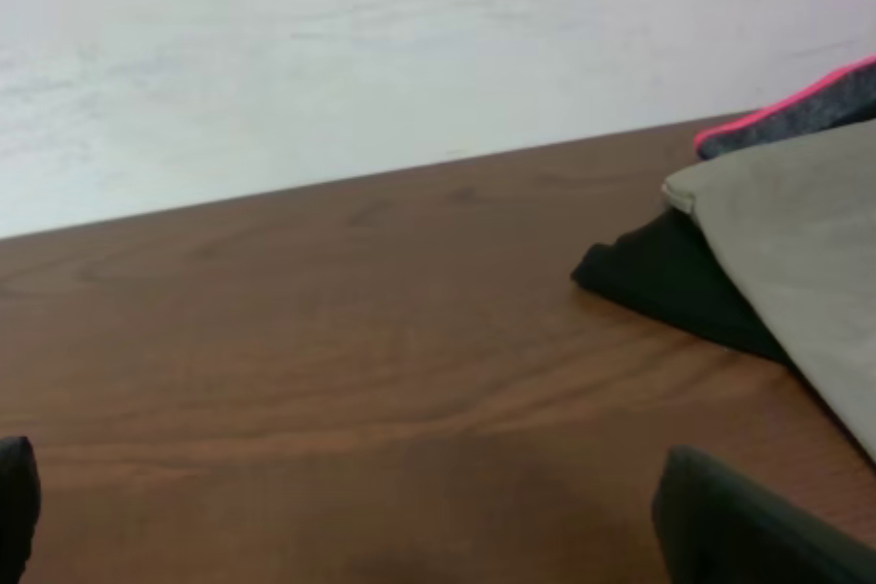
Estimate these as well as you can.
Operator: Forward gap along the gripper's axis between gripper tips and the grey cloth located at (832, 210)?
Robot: 11.3 inches.
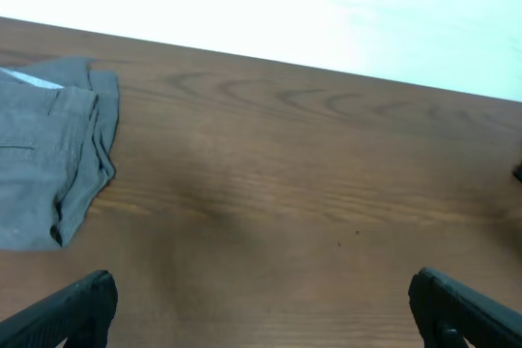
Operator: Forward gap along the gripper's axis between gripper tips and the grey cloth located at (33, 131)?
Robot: 12.1 inches.
